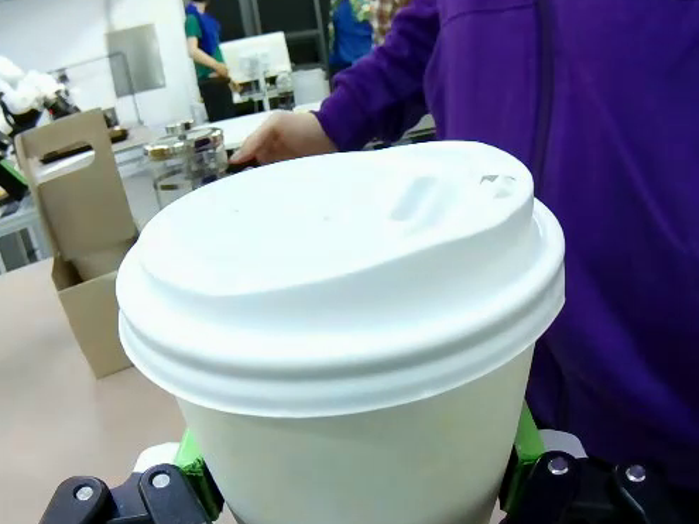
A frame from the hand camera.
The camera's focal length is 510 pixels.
Question: From where the camera is, is point (468, 290) the more distant one compared to point (26, 143)? Write 1 for yes and 0 for no.
Answer: 0

Question: Tell me how far into the scene point (17, 6) sits, measured from the camera. Reply in plain English.
Answer: It's about 447.2 centimetres away.

Question: how far away is point (165, 31) from the camera in this shot
Reply in plain English.
Answer: Roughly 540.4 centimetres from the viewpoint.

